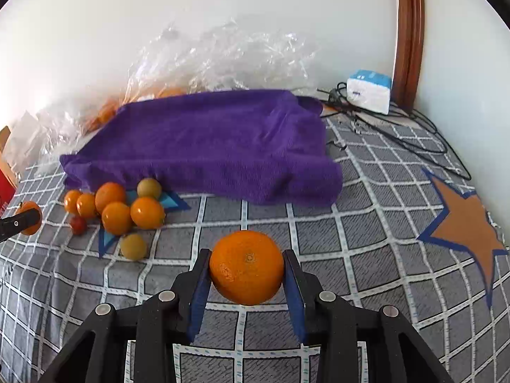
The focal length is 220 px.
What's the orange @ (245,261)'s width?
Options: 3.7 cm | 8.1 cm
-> 3.7 cm
